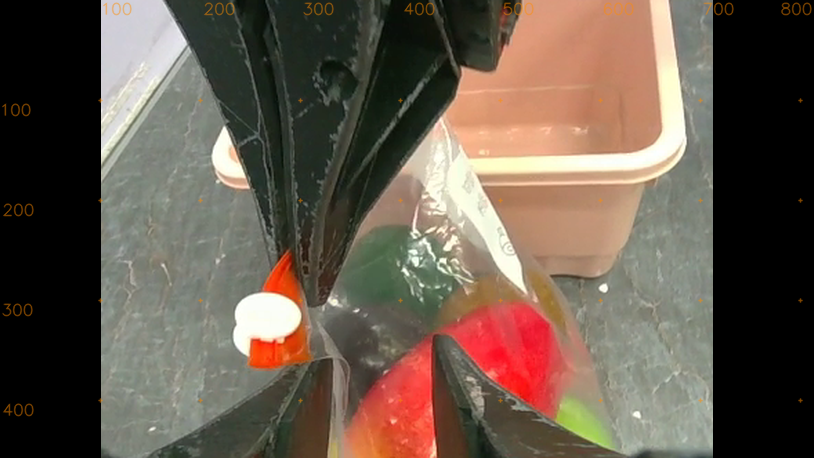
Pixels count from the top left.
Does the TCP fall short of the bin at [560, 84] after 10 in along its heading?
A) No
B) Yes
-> B)
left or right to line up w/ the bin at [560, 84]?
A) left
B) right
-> B)
